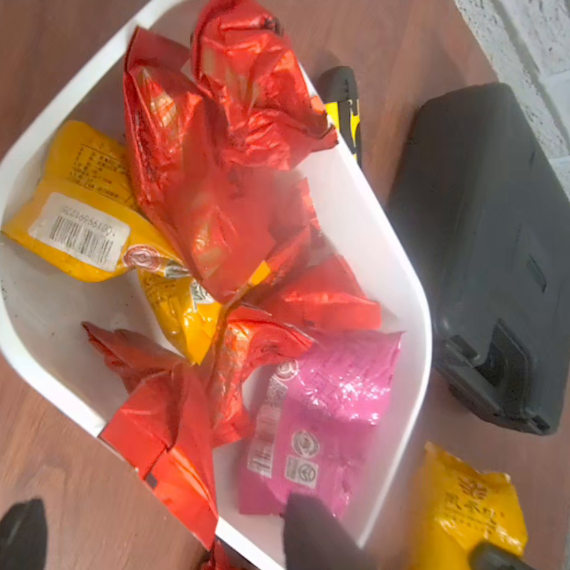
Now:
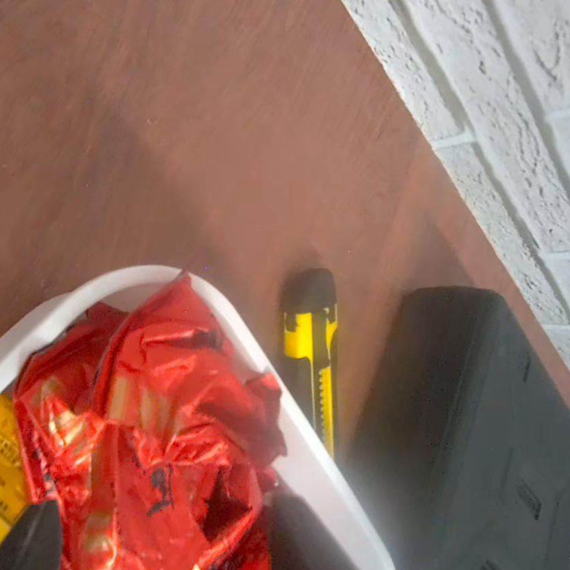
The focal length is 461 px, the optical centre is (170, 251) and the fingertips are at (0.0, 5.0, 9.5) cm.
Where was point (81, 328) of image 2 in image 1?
[164, 34]
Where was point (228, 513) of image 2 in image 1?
[287, 231]
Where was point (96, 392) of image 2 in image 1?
[190, 61]
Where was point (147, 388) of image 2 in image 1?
[228, 64]
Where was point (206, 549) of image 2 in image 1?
[273, 252]
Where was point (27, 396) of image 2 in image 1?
[134, 74]
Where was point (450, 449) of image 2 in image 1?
[467, 213]
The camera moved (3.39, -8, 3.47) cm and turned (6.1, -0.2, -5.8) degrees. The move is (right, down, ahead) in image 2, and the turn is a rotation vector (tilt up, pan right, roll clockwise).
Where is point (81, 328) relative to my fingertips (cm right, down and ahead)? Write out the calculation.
In image 1: (164, 34)
Lens distortion: small, but non-square pixels can throw off triangulation
Depth ≈ 14.4 cm
Right of the camera = (x − centre x) × depth / focal length = (81 − 170) × 14.4 / 461 = -2.8 cm
Down from the camera = (y − centre y) × depth / focal length = (328 − 251) × 14.4 / 461 = 2.4 cm
Offset = (right, down, depth) − fingertips = (-2.8, 2.4, 14.4) − (0.0, 5.0, 9.5) = (-2.8, -2.6, 4.9) cm
Between the fingers? no
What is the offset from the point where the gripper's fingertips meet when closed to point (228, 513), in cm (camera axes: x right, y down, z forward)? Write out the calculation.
In image 1: (287, 231)
Lens distortion: small, but non-square pixels can throw off triangulation
Depth ≈ 18.0 cm
Right of the camera ≈ 2.3 cm
Down from the camera ≈ 9.6 cm
Offset = (right, down, depth) − fingertips = (2.3, 9.6, 18.0) − (0.0, 5.0, 9.5) = (2.3, 4.6, 8.5) cm
Between the fingers? no
